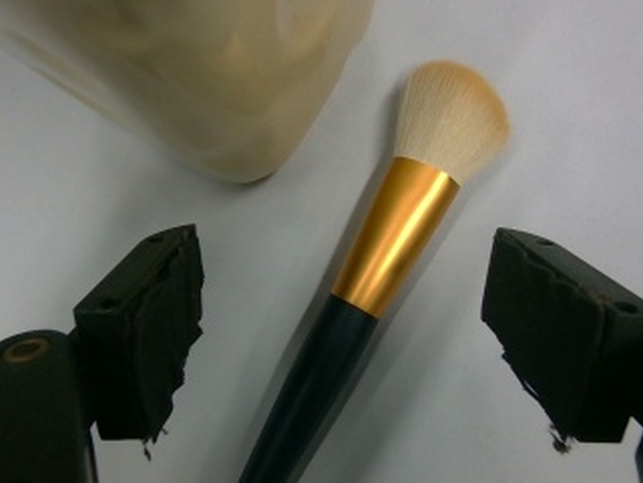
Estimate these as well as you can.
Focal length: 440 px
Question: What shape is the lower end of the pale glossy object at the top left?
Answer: Rounded and tapering

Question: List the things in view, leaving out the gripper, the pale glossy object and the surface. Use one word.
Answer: Brush

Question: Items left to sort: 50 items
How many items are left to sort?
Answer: 50 items

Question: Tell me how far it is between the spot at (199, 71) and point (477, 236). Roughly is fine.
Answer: 101 millimeters.

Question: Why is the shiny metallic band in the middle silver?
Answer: It's gold, not silver

